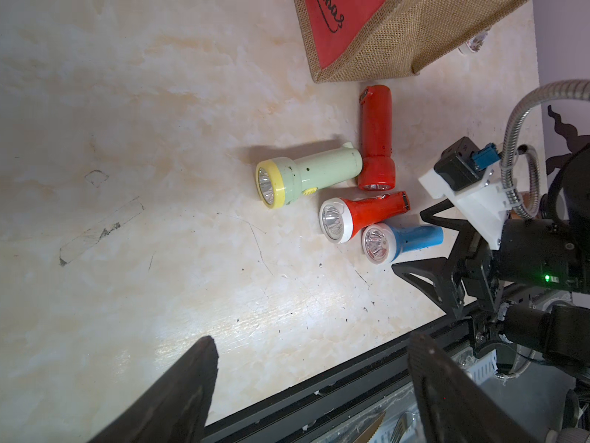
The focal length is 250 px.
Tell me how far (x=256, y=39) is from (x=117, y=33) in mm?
124

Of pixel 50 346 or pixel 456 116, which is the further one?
pixel 456 116

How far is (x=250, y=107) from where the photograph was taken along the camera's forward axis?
260mm

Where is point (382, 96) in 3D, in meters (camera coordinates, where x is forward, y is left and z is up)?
(0.292, -0.108, 0.144)

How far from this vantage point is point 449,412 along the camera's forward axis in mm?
74

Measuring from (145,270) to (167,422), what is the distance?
17.9 centimetres

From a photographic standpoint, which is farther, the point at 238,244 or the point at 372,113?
the point at 372,113

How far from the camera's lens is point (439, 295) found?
0.795 feet

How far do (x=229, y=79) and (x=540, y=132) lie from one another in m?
0.697

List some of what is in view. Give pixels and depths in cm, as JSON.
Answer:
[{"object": "pale green flashlight", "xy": [313, 174], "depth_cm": 24.8}]

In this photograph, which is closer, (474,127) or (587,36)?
(474,127)

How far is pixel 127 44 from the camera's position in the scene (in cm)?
21.7

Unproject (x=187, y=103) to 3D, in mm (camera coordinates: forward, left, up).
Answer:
(237, 100, 104)

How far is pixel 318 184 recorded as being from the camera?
0.830 feet

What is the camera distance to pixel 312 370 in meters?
0.293

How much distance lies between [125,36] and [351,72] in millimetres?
231

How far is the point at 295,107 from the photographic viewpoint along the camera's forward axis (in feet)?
0.920

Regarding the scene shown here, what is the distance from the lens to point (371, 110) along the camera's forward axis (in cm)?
29.4
